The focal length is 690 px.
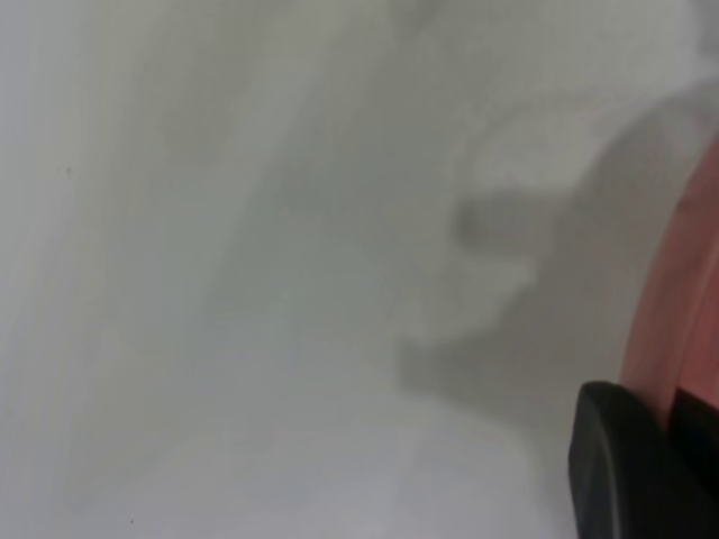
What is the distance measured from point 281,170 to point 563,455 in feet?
0.645

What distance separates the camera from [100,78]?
14.42 inches

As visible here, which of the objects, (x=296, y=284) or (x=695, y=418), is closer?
(x=695, y=418)

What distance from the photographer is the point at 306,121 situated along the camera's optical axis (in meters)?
0.344

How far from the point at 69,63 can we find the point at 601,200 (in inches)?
11.10

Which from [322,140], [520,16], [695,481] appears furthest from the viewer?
[322,140]

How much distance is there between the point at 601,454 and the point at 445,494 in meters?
0.244

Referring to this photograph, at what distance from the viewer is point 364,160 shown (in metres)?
0.339

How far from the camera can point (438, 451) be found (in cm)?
34.4

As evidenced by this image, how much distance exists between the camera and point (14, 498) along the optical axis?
40.0 cm

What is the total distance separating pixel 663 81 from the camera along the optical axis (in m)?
0.306

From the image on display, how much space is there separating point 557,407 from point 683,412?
0.225 metres

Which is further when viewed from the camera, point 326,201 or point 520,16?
point 326,201

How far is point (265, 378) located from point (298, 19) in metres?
0.182

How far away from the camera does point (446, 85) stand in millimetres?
327

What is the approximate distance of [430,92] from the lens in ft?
1.080

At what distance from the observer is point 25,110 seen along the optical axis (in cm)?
37.8

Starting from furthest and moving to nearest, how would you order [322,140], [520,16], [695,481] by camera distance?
[322,140] > [520,16] > [695,481]

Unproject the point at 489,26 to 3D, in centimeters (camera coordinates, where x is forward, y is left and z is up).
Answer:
(32.0, -5.6, 11.6)

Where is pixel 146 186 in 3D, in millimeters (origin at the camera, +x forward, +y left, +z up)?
(366, 117, 48)

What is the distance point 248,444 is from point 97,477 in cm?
9.3

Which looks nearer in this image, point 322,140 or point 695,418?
point 695,418

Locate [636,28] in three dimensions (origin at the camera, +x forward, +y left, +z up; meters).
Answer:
(0.306, -0.119, 0.110)
